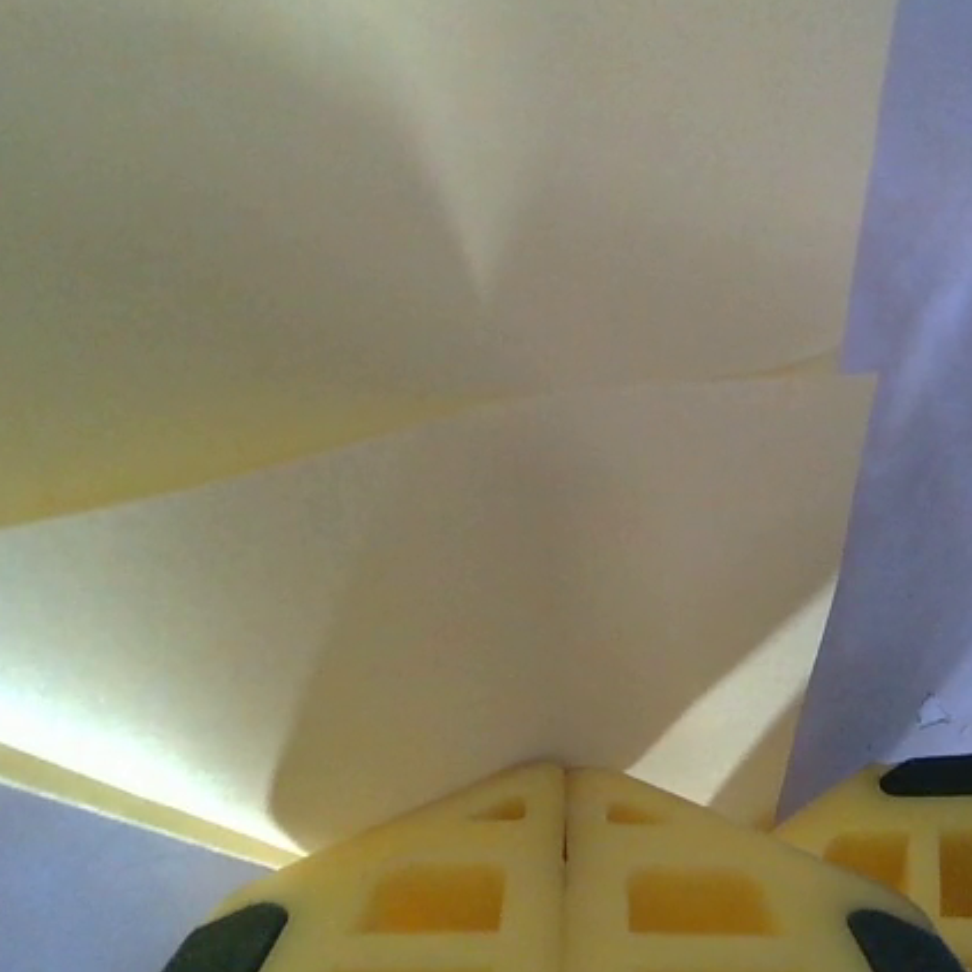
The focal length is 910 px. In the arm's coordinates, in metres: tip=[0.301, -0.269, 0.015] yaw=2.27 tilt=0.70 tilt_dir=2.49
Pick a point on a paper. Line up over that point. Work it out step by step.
Paper: at (208, 203)
Where the gripper would land: (566, 812)
Offset right in the image: about -0.029 m
Offset up in the image: about 0.061 m
Image right, in the arm's axes = (cos(yaw), sin(yaw)) = (cos(2.27), sin(2.27)) = (-0.644, 0.765)
Image up, in the arm's axes = (-sin(yaw), cos(yaw)) = (-0.765, -0.644)
Move = offset right * image right + offset up * image up = -0.029 * (-0.644, 0.765) + 0.061 * (-0.765, -0.644) = (-0.028, -0.061) m
New position = tip + move = (0.301, -0.269) + (-0.028, -0.061) = (0.273, -0.330) m
Distance to move = sqrt((-0.028)^2 + (-0.061)^2) = 0.067 m
Lined up already (within 0.02 m)? 0.067 >= 0.02, so no
